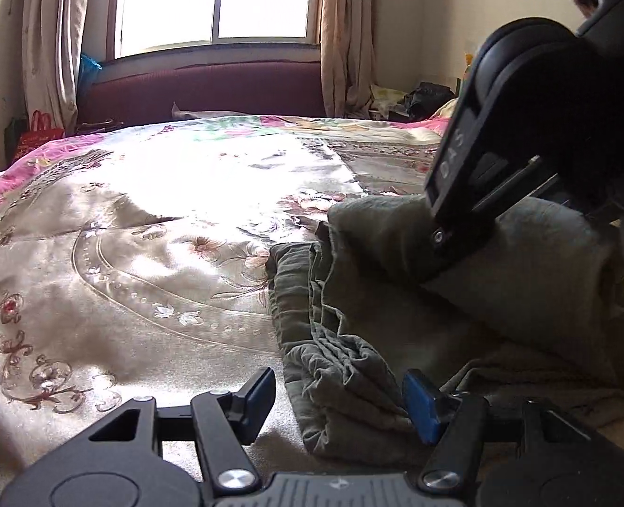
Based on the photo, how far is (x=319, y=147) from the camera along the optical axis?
2.474 feet

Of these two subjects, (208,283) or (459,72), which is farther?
(459,72)

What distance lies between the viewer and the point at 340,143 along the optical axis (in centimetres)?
81.2

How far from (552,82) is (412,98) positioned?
180.6cm

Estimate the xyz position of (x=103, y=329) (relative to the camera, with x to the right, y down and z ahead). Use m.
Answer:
(-0.150, 0.049, 0.211)

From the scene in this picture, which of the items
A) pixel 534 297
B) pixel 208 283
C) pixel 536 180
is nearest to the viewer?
pixel 536 180

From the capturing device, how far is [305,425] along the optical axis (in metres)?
0.142

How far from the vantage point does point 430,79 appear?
2.107 metres

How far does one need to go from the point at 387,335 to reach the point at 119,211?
36.1 cm

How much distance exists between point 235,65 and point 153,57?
1.931ft

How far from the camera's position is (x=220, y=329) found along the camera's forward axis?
0.223 metres

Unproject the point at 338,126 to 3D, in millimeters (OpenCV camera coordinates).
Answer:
(81, -416, 1087)

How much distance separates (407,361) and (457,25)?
2326 millimetres

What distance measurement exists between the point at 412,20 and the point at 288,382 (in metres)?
2.628

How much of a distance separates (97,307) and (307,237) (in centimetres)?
20.6

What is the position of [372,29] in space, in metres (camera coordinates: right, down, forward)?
(0.375, -1.551, 2.007)

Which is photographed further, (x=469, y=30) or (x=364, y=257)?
(x=469, y=30)

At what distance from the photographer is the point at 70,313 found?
220mm

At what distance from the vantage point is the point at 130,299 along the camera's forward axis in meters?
0.240

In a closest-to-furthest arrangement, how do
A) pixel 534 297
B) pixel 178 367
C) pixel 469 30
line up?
pixel 534 297 → pixel 178 367 → pixel 469 30

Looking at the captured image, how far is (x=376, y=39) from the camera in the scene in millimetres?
2048

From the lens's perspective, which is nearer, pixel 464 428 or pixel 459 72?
pixel 464 428

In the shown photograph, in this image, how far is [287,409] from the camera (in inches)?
6.07
